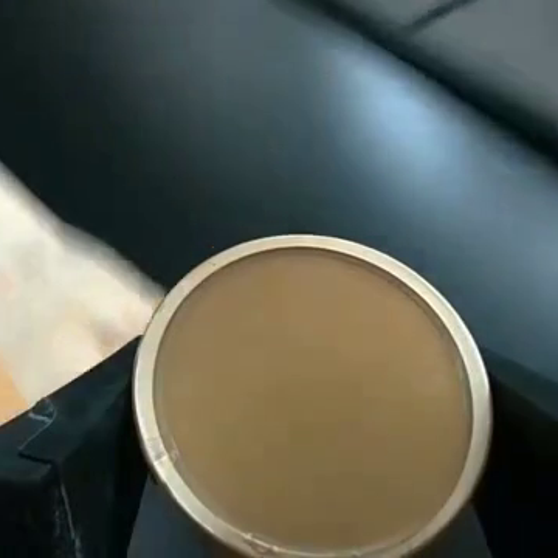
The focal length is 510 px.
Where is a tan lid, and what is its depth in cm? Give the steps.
Location: (313, 397)
Opposite edges: (135, 396), (489, 396)
Size in the image = 489 - 135 = 354 px
True size ≈ 5.8 cm
Depth = focal length * true size / size in the image = 510 * 5.8 / 354 = 8.4 cm
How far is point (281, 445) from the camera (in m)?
0.082
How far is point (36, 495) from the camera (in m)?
0.055
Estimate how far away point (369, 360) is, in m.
0.088
